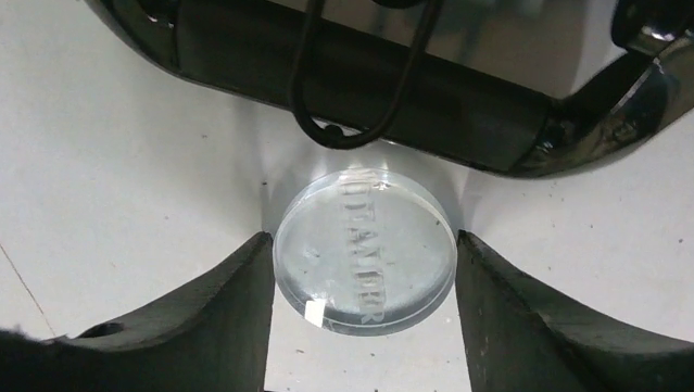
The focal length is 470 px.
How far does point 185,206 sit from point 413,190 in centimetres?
7.2

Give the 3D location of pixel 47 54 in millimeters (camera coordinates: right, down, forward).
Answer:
(-82, -39, 131)

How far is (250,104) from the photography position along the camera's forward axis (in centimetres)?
13.4

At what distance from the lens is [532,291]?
0.309 feet

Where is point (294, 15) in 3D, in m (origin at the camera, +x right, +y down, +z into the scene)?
(-0.012, -0.040, 0.105)

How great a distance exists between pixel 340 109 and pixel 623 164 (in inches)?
3.49

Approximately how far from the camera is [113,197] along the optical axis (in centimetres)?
14.9

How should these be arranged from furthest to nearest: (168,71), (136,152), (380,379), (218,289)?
1. (380,379)
2. (136,152)
3. (168,71)
4. (218,289)

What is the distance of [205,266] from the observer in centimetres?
15.9

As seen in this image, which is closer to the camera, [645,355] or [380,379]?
[645,355]

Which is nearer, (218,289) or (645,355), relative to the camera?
(645,355)

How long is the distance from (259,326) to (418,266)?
50 millimetres

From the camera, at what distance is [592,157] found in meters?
0.111

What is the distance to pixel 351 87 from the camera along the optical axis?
4.21 inches

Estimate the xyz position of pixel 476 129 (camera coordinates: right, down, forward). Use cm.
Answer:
(3.1, -1.6, 11.2)

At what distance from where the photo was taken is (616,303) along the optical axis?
0.157m

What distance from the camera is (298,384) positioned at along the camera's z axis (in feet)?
0.593

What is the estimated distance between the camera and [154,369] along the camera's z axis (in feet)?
0.205

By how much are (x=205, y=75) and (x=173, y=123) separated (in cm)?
2.9

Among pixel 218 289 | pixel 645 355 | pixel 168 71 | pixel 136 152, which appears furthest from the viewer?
pixel 136 152

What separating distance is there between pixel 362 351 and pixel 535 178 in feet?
0.298

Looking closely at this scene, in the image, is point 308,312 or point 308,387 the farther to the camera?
point 308,387

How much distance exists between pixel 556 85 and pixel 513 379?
3.19 inches
